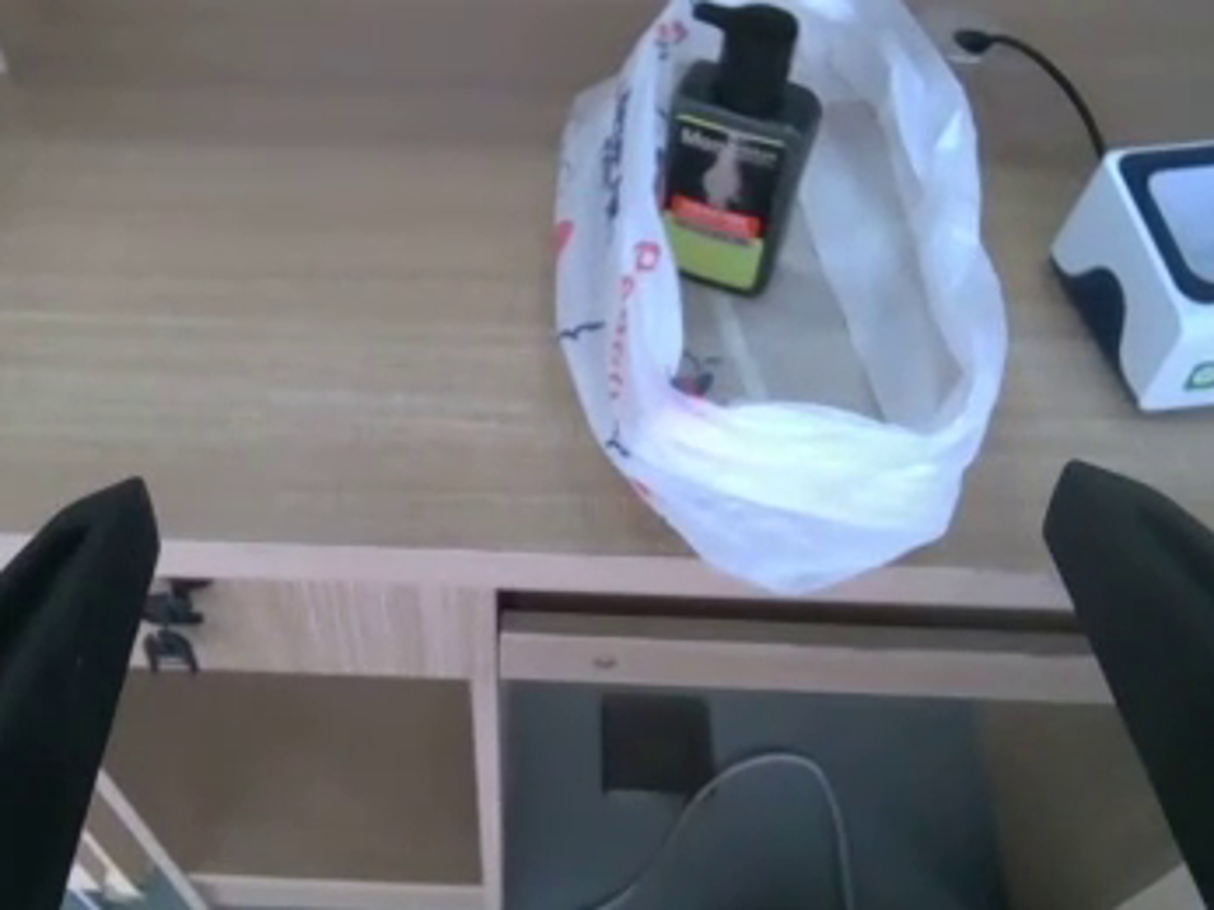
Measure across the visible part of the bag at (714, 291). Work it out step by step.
Actual span ≈ 18.2 cm
Edges: (556, 318), (981, 248)
Span in the image = √((981 − 556)² + (318 − 248)²) = 431 px
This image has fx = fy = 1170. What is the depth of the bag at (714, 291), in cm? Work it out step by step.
Distance from the camera = focal length × actual span / span in the image = 1170 × 18.2 / 431 = 49.4 cm
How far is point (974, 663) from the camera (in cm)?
55.2
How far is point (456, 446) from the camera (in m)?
0.502
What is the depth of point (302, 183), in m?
0.602
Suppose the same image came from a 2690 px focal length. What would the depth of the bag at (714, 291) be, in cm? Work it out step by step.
Distance from the camera = focal length × actual span / span in the image = 2690 × 18.2 / 431 = 113.6 cm
